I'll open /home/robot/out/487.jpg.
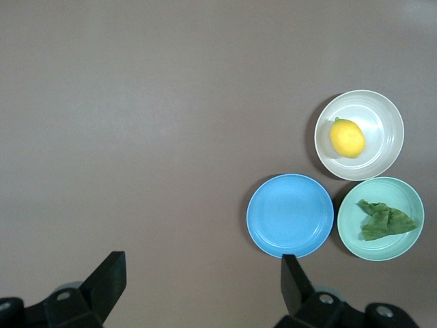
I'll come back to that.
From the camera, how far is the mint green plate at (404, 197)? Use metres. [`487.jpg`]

0.599

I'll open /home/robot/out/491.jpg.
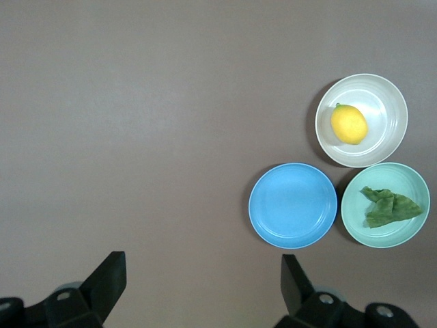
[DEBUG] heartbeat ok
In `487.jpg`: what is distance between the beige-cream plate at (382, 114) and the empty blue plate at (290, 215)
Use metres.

0.301

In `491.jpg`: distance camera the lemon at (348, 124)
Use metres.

0.523

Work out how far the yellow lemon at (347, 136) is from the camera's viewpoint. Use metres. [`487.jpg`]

0.537

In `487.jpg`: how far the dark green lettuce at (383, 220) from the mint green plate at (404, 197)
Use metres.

0.071

